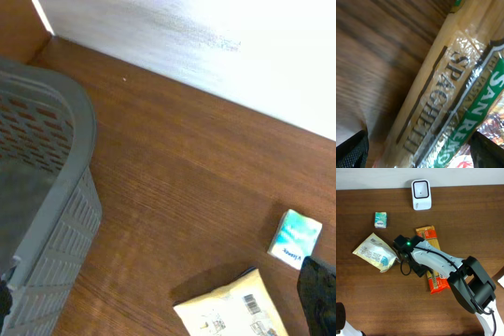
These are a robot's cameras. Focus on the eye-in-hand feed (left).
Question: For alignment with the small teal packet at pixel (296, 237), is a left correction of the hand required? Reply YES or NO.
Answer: NO

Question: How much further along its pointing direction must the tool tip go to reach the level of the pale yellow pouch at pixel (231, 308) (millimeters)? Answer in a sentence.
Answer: Counting only the direction the gripper points, the pale yellow pouch at pixel (231, 308) is ahead of the jaw tips by 223 mm.

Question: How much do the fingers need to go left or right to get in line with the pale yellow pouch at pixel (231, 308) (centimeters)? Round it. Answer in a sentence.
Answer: The sideways correction needed to align the end effector with the pale yellow pouch at pixel (231, 308) is 11 cm right.

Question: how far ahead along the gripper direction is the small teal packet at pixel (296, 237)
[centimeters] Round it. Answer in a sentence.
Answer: The forward distance from the fingertips along the gripper's pointing direction to the small teal packet at pixel (296, 237) is 29 cm.

